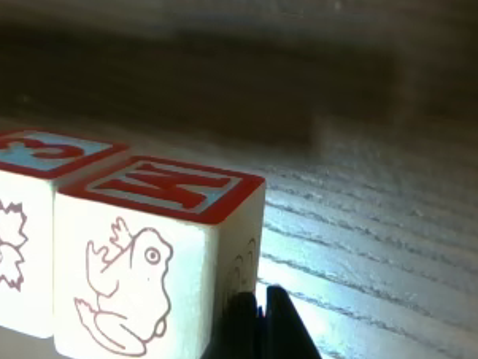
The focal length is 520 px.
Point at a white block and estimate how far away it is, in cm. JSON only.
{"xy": [159, 223], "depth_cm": 7.9}
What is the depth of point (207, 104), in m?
0.144
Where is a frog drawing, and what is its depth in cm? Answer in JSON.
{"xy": [123, 312], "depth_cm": 8.3}
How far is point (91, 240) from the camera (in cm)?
8.3
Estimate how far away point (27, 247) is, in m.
0.088
